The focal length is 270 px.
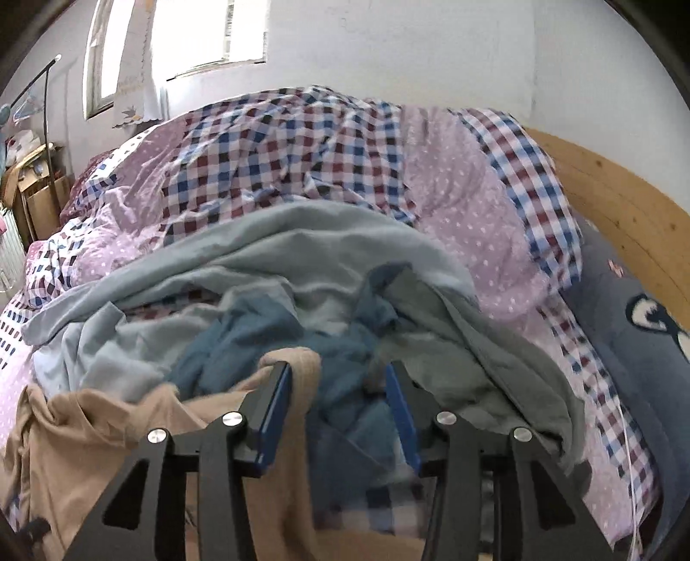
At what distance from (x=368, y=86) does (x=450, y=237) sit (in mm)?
715

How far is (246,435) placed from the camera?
0.07 meters

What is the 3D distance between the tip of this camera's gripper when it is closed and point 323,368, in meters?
0.14

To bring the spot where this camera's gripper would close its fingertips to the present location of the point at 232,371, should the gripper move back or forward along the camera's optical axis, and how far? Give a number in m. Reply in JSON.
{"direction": "forward", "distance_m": 0.086}

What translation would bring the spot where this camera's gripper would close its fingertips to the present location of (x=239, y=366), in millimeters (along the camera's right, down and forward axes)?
(-93, 24, 95)

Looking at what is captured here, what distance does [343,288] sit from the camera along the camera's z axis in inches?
15.28

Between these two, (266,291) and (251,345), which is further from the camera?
(266,291)

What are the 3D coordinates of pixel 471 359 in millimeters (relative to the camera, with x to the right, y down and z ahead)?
(158, 73, 289)

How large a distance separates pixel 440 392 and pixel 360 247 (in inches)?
9.54

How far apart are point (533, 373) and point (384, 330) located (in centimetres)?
20.6

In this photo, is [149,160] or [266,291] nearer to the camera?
[266,291]

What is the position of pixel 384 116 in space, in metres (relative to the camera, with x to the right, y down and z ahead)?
(0.116, -0.478, 0.567)

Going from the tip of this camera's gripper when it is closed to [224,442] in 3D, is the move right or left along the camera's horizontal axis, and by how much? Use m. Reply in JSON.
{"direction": "left", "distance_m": 0.034}

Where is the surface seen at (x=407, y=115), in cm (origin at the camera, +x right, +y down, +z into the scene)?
(17.9, -49.3, 57.0)

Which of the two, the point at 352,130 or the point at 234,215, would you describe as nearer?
the point at 234,215

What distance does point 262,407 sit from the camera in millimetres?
80

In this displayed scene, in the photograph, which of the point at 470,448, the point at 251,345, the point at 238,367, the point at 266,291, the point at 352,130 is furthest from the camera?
the point at 352,130

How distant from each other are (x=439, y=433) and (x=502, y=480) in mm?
27

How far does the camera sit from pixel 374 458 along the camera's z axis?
198 millimetres

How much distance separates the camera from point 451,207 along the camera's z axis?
0.50 m

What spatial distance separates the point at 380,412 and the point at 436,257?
0.850 feet

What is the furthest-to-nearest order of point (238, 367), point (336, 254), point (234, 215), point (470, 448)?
point (234, 215)
point (336, 254)
point (238, 367)
point (470, 448)

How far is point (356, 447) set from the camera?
19.5cm

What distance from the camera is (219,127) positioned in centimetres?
48.1

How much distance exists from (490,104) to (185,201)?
1174 millimetres

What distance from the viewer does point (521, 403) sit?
0.740ft

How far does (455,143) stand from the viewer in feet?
1.63
